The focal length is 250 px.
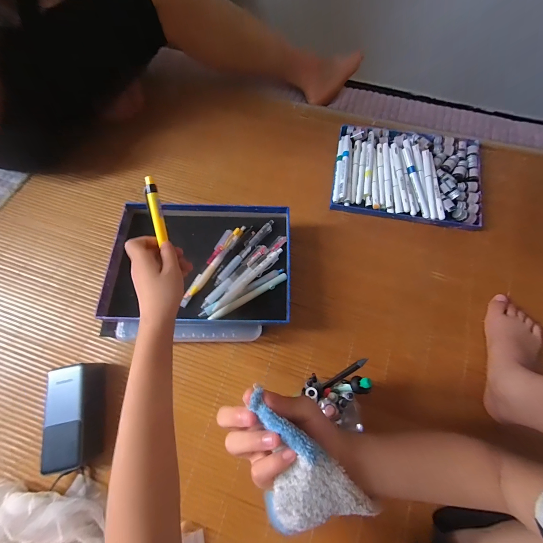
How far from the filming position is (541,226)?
1.479ft

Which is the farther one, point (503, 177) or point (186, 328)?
point (503, 177)

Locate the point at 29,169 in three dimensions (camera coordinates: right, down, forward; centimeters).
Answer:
(-52.4, -22.2, 54.4)

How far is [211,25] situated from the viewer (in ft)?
1.649

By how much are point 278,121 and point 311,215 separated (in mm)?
243

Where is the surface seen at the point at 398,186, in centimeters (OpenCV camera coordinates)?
(24.0, -16.1, 47.3)

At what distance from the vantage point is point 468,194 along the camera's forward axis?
46.5cm

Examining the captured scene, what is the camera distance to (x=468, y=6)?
0.984 metres

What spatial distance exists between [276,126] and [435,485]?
2.065 ft

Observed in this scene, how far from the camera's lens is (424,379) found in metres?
0.391

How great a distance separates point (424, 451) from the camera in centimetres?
22.8

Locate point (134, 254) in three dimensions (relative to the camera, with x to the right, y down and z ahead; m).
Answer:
(-0.144, -0.018, 0.264)

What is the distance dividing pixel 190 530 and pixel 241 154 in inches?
24.95

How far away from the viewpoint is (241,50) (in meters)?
0.528

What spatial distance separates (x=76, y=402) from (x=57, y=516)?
0.123m

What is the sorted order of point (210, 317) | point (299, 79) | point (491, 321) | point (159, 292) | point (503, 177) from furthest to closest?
point (299, 79) > point (503, 177) > point (491, 321) > point (210, 317) > point (159, 292)

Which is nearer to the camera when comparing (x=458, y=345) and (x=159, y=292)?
(x=159, y=292)

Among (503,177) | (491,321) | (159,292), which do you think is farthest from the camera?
(503,177)

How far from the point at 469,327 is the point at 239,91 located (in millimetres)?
661

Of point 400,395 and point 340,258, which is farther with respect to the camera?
point 340,258

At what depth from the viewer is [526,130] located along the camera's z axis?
1.724 ft

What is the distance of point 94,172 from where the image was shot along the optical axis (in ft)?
1.795

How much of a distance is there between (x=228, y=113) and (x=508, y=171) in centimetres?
59.4
